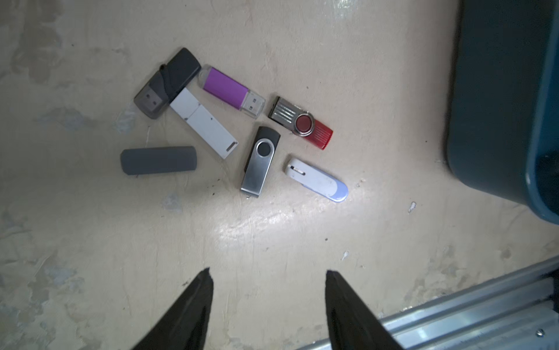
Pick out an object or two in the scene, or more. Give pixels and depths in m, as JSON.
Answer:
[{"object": "metal rail", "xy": [453, 309], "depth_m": 0.224}]

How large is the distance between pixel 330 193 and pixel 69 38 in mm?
225

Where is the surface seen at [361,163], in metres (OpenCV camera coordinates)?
(0.082, -0.006, 0.182)

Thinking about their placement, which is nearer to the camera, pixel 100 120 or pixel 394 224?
pixel 100 120

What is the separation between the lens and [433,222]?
203 millimetres

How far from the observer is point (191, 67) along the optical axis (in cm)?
14.5

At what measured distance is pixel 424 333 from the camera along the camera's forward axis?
0.721ft

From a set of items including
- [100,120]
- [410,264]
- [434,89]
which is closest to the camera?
[100,120]

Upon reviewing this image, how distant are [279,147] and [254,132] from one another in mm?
25

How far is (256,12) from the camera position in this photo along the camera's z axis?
0.151 meters

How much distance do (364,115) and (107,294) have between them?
10.62 inches

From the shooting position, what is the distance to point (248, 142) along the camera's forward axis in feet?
0.543

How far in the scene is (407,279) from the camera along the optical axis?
0.211 metres

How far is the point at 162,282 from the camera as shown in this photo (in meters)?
0.174

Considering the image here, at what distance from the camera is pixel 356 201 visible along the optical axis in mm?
187

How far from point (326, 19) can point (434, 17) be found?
0.097 m

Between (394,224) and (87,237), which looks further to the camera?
(394,224)

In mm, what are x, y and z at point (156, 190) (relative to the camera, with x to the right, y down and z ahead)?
(-96, 15, 162)
